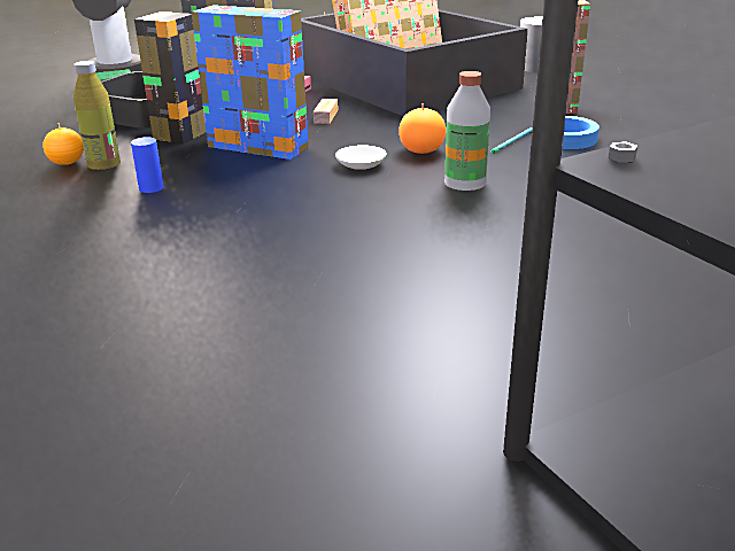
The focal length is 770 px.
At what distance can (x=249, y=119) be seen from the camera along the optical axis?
124.0cm

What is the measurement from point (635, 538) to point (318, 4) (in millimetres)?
2256

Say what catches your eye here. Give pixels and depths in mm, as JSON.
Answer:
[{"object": "bottle", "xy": [467, 136], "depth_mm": 1076}, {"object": "cylinder", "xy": [147, 164], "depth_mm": 1112}, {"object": "block", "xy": [325, 111], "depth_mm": 1388}, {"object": "bowl", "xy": [361, 156], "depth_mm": 1233}]

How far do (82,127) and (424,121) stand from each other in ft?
1.77

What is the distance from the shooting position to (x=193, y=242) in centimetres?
98.4

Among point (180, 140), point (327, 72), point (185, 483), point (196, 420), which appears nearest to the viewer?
point (185, 483)

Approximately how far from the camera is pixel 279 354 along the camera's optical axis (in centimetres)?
76.2

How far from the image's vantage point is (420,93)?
4.666ft

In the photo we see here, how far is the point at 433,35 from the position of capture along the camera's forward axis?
5.491 feet

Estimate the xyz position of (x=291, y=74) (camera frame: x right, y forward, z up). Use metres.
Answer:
(-0.119, 1.190, 0.314)

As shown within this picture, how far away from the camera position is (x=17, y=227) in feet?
3.39

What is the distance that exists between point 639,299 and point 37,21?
7.114 feet

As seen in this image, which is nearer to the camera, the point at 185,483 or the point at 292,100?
the point at 185,483

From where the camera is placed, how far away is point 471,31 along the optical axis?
64.01 inches

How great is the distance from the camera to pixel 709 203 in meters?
0.45

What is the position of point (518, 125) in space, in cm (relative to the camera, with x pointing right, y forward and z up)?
(26.8, 136.8, 26.6)

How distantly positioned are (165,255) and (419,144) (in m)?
0.47
